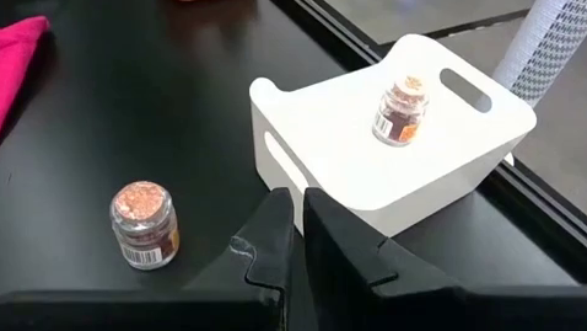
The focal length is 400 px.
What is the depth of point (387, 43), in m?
2.13
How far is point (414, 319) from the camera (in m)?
0.05
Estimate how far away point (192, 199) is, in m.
0.33
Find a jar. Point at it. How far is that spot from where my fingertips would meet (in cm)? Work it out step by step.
Where the fingertips would meet: at (306, 208), depth ≈ 10.9 cm
Jar: at (144, 224), depth ≈ 24.7 cm
Forward = object depth − fingertip depth = 24.7 − 10.9 = 13.8 cm
Right of the fingertips ≈ -8.7 cm
Down from the fingertips ≈ 3.4 cm
Distance = √(forward² + right² + down²) = √(13.8² + (-8.7)² + 3.4²) = 16.7 cm
